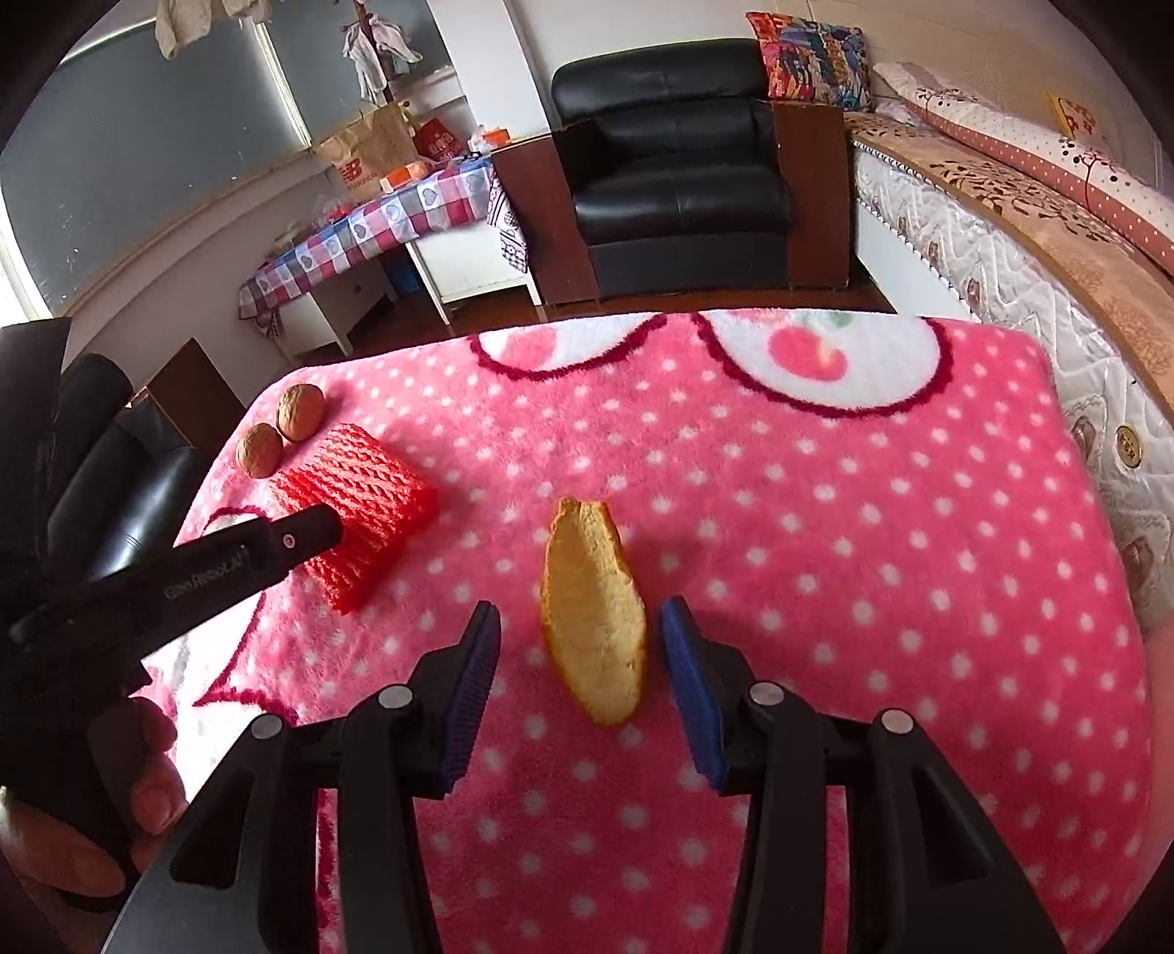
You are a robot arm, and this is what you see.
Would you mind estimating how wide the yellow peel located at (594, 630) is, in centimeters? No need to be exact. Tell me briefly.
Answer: Edge to edge, the yellow peel located at (594, 630) spans 3 cm.
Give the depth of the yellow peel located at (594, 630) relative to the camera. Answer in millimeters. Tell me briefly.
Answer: The depth of the yellow peel located at (594, 630) is 122 mm.
